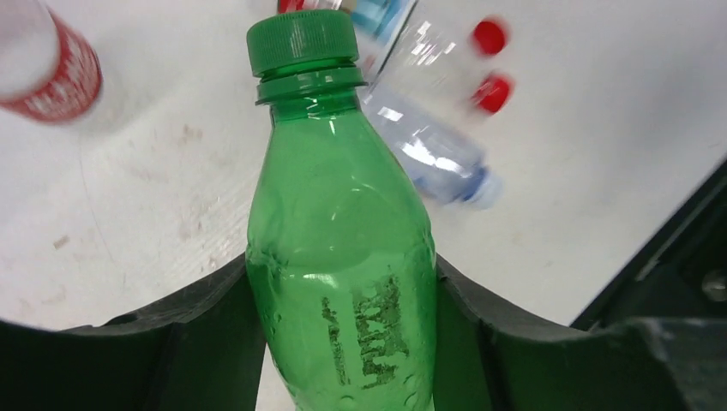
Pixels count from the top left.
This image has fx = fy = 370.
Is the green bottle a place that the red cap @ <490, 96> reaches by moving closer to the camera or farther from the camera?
Closer.

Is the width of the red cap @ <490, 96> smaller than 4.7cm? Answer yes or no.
Yes.

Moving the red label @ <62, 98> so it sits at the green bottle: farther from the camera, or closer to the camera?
Closer.

